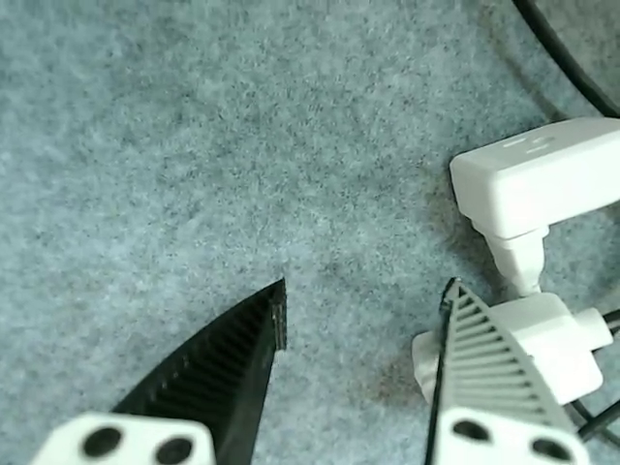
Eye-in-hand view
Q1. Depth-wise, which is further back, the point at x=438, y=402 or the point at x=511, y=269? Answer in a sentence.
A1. The point at x=511, y=269 is the more distant one.

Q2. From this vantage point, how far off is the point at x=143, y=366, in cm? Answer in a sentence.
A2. The point at x=143, y=366 sits about 13.4 cm away.

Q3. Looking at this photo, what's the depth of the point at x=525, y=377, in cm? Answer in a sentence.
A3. I'd say 9.0 cm.

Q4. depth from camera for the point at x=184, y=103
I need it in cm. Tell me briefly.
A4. Estimated at 12.4 cm.

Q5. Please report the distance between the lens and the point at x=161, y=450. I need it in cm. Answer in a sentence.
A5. I'd estimate 7.2 cm.

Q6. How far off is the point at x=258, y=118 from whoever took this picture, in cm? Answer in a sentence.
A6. That's 12.8 cm.

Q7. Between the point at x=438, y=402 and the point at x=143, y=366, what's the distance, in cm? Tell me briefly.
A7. Estimated: 9.1 cm.

